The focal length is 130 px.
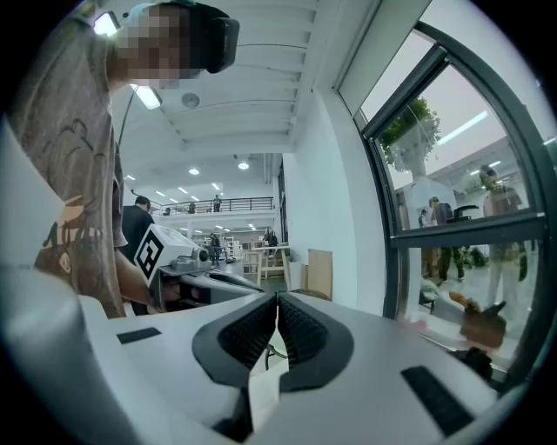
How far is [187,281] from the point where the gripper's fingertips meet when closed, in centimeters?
11.1

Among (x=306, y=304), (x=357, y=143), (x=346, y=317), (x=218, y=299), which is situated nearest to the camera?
(x=346, y=317)

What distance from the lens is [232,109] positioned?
1.435 m

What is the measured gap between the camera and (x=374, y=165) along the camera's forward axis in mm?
791

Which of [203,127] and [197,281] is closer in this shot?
[197,281]

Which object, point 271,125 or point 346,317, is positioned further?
point 271,125

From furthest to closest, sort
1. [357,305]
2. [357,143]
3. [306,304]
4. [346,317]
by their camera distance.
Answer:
[357,143], [357,305], [306,304], [346,317]

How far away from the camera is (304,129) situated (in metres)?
1.509

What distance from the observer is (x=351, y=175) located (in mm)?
785

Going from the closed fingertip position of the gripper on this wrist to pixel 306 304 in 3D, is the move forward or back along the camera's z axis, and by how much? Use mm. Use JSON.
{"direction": "back", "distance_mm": 24}

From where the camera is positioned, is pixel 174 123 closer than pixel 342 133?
No

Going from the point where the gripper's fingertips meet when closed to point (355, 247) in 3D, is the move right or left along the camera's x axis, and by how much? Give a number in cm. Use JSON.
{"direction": "right", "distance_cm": 47.2}

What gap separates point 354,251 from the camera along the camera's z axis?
737 mm

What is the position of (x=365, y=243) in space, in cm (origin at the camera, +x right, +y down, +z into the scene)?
(53.7, 10.7, 72.9)

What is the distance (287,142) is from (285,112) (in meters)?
0.494

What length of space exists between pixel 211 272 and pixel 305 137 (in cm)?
186.5

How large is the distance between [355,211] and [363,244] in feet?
0.695

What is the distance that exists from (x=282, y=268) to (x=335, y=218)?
1261 millimetres

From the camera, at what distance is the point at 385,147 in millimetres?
701

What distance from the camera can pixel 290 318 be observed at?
0.086m

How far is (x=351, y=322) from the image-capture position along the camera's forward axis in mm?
56

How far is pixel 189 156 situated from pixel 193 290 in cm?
266.5

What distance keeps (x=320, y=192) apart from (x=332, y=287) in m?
0.881

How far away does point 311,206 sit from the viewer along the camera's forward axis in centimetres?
152.5

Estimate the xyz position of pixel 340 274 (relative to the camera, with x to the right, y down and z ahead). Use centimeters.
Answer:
(46.6, 36.0, 90.6)

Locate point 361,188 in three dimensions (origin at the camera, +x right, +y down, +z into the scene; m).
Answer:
(0.555, -0.259, 0.777)

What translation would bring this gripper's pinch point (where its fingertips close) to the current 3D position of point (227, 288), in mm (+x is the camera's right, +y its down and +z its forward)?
(-49, 15, 24)
